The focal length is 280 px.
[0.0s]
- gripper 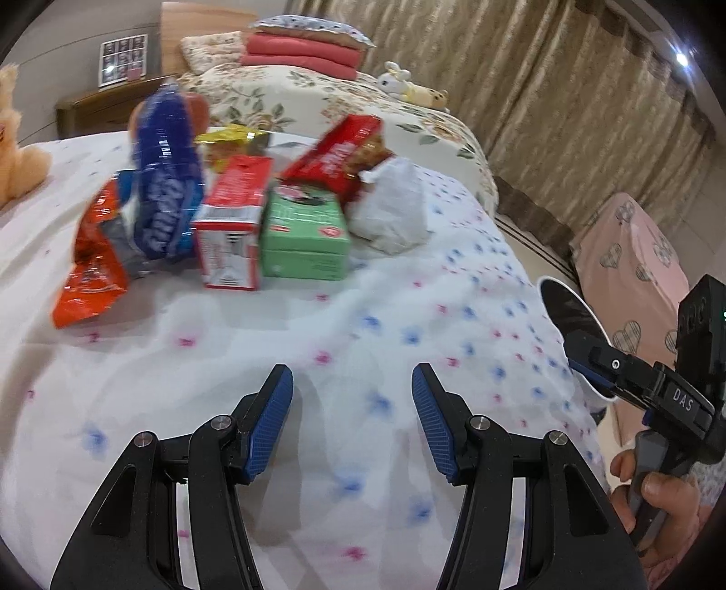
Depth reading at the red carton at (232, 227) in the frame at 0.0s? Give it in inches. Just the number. 4.7
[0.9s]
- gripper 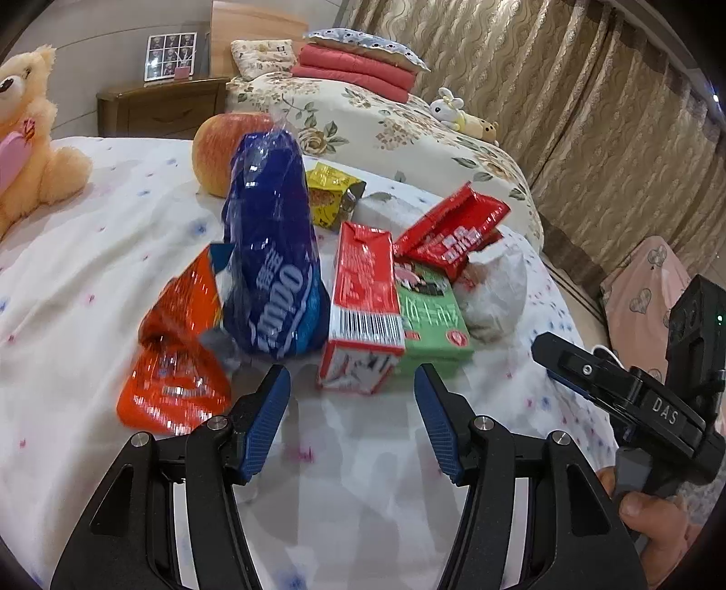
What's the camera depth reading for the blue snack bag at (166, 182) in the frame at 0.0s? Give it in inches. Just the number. 4.4
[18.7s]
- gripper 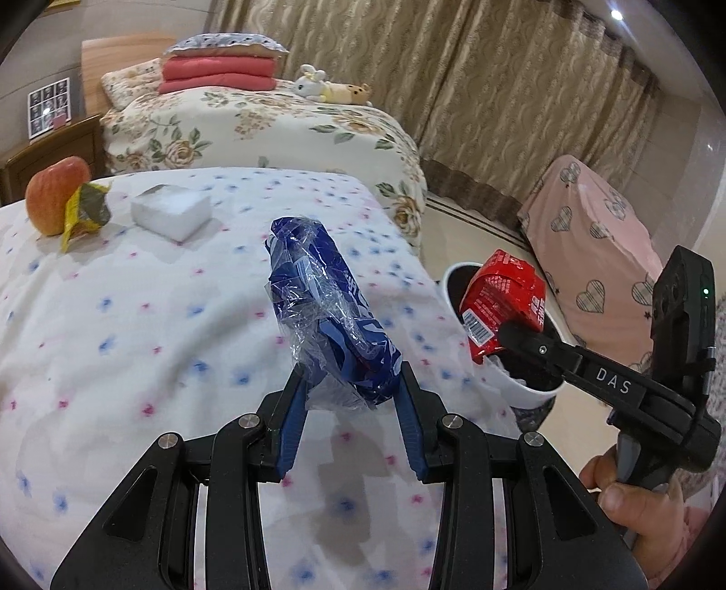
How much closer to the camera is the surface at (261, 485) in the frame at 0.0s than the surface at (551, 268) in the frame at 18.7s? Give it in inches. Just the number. 52.1
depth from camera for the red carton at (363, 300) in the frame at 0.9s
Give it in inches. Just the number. 4.9
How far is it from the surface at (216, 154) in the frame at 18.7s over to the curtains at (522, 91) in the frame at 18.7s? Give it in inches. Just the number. 75.4
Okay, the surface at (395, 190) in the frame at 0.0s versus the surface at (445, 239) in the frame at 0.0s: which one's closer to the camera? surface at (395, 190) in the frame at 0.0s
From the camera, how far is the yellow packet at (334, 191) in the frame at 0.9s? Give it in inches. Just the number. 7.8
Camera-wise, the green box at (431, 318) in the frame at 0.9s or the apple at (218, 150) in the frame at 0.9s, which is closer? green box
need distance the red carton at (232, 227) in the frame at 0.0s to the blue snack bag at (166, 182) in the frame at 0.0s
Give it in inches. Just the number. 1.9
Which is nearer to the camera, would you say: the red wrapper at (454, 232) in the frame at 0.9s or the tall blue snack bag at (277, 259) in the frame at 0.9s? tall blue snack bag
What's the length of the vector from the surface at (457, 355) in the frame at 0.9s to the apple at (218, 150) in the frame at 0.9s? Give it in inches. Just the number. 8.5
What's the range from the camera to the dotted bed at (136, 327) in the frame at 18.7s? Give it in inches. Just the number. 5.7
